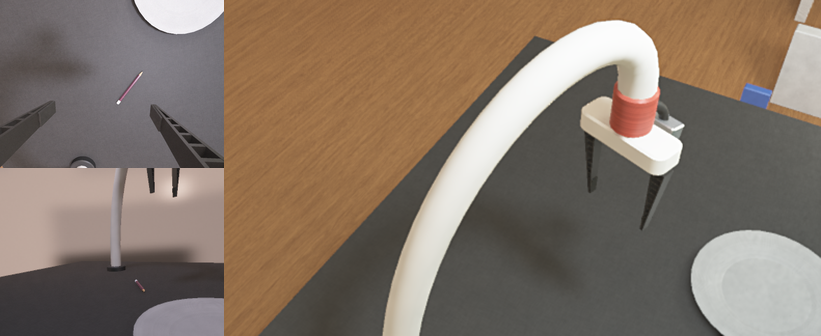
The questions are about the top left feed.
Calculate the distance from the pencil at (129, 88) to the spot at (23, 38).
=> 13.0 inches
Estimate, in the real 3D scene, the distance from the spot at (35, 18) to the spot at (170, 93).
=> 17.2 inches
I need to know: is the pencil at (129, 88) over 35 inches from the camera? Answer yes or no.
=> no
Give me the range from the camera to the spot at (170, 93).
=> 15.6 inches
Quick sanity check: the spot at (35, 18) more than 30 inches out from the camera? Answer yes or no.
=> no
